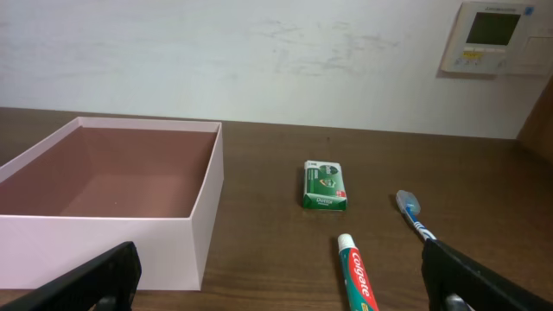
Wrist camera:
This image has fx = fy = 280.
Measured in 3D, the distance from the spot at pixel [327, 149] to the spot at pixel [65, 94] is 22.6 in.
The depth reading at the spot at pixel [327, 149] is 21.1 in.
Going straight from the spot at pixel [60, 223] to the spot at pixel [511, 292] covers 10.2 in.
